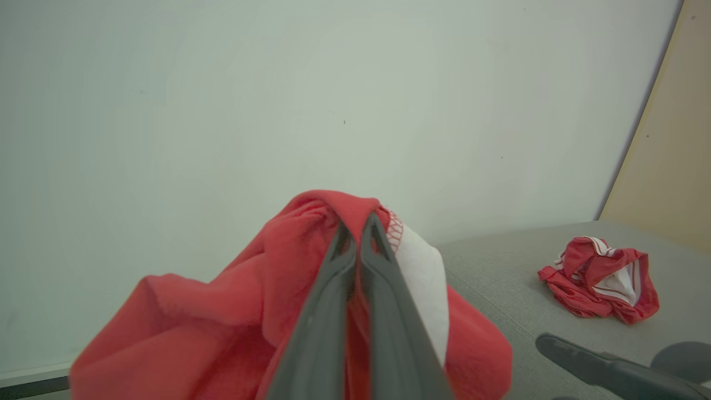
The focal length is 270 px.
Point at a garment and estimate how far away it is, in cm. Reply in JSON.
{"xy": [598, 279], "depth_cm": 45.1}
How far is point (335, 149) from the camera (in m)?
0.611
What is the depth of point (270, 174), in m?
0.572
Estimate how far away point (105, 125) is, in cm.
42.7
